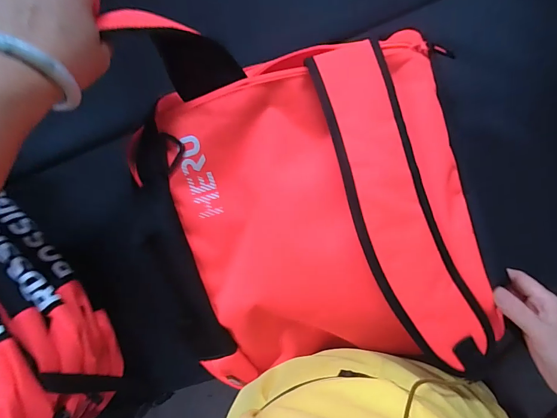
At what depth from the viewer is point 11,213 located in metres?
0.576

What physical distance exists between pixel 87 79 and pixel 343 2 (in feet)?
1.330

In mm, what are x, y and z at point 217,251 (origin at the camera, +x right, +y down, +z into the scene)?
(-76, 55, 455)

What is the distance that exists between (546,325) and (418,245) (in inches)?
5.74

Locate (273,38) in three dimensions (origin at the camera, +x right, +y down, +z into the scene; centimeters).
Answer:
(-0.5, -27.4, 59.2)

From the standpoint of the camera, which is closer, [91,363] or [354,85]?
[354,85]

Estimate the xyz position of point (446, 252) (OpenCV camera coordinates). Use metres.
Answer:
(0.171, 0.044, 0.341)

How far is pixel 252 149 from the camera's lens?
42.2 centimetres

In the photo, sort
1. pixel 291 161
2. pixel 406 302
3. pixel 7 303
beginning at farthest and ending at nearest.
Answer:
pixel 7 303, pixel 291 161, pixel 406 302

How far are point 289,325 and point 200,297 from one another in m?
0.123

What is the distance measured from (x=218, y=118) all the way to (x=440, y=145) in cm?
25.1

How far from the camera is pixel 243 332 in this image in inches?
18.18

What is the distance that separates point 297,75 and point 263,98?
4.5 centimetres

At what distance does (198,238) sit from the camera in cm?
46.2

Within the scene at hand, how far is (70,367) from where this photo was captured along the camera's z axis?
0.491 m

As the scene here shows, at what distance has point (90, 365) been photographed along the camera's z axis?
1.694ft

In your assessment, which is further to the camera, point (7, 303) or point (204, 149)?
point (7, 303)

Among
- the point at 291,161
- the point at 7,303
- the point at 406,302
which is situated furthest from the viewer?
the point at 7,303

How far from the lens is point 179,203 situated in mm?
459

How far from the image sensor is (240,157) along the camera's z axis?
1.406 ft

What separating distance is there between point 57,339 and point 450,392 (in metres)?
0.506

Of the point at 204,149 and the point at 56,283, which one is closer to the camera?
the point at 204,149

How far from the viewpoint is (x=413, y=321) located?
1.121 feet
